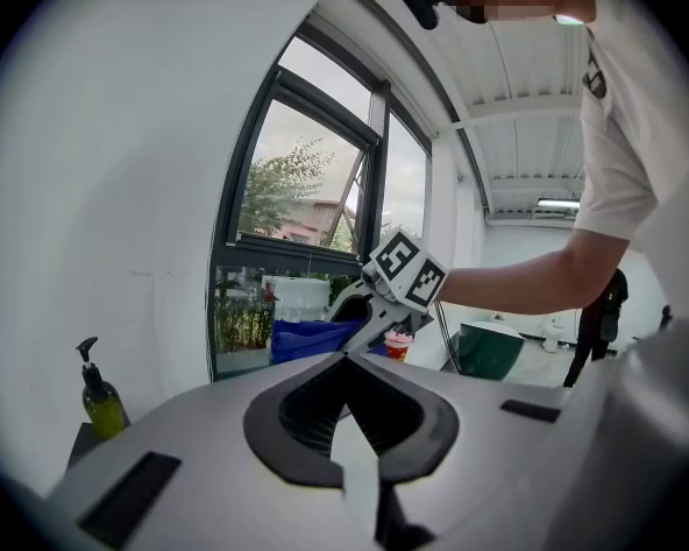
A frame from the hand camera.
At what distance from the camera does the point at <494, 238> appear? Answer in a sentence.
The point at <494, 238> lies at roughly 127 in from the camera.

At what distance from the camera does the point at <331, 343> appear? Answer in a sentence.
The point at <331, 343> lies at roughly 8 in from the camera.

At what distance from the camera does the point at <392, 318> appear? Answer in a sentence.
The point at <392, 318> lies at roughly 8 in from the camera.

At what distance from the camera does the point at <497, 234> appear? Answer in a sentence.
The point at <497, 234> lies at roughly 125 in from the camera.

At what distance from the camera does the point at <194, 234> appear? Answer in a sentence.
The point at <194, 234> lies at roughly 13 in from the camera.

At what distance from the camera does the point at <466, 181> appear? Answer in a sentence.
The point at <466, 181> lies at roughly 83 in from the camera.

